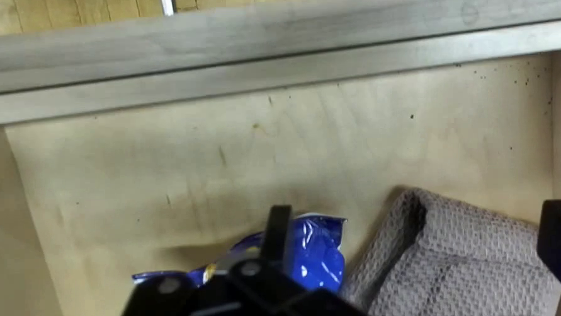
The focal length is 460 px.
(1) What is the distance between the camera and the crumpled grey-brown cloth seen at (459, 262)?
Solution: 26.2 centimeters
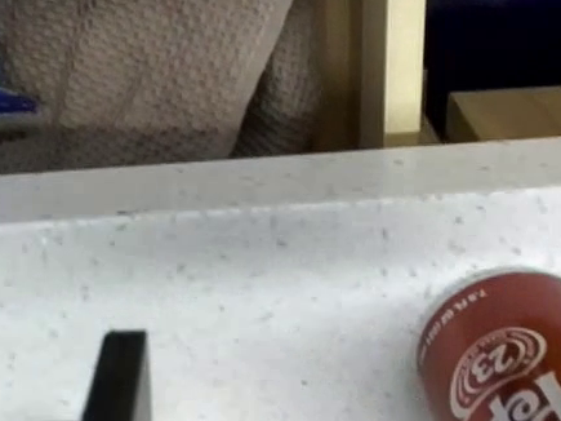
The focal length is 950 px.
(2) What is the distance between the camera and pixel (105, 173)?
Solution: 30.6 centimeters
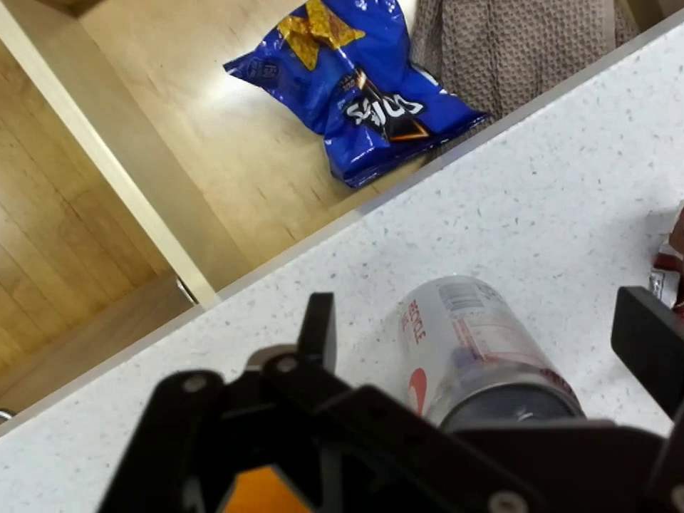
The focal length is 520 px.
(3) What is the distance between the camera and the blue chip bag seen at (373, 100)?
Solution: 33.0 centimeters
